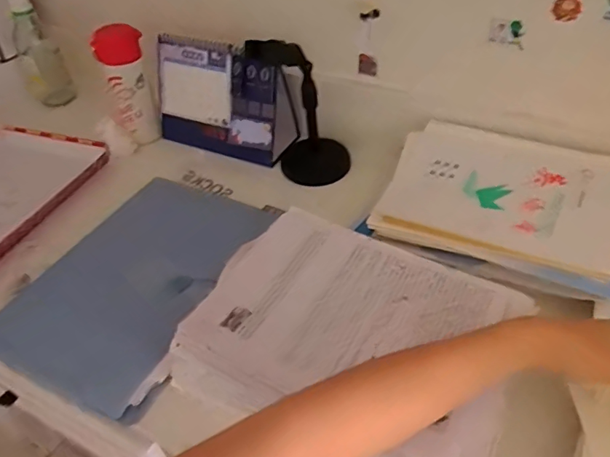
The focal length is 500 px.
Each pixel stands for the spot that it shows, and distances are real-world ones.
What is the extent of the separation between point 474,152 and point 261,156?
1.090 feet

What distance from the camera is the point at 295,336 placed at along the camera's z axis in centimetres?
48.7

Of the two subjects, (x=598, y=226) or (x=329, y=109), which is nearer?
(x=598, y=226)

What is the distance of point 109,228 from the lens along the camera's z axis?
0.72 meters

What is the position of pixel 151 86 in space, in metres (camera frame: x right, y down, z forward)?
(-0.249, -0.233, 0.812)

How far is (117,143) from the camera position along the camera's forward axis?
0.84 metres

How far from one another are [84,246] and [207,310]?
28.5cm

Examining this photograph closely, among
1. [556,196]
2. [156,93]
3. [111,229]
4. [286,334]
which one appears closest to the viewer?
[286,334]

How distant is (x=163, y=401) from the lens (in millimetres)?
523

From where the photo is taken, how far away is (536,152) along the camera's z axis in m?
0.65

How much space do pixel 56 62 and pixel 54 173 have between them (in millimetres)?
286

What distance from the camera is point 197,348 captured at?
1.610ft

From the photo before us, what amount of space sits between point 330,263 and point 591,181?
33.2 cm

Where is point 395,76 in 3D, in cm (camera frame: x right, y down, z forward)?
(13.4, -22.6, 71.9)

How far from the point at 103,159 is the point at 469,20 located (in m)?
0.59

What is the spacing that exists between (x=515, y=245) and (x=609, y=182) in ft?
0.48

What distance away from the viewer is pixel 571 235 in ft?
1.76

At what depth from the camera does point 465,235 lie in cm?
58.3

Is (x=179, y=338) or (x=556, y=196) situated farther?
(x=556, y=196)

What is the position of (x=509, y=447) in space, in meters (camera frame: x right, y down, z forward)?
(0.177, 0.186, 0.442)

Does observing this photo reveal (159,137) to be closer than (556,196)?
No

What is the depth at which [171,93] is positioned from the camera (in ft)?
2.70

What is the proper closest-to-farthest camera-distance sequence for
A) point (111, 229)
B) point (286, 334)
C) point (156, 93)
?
point (286, 334) < point (111, 229) < point (156, 93)
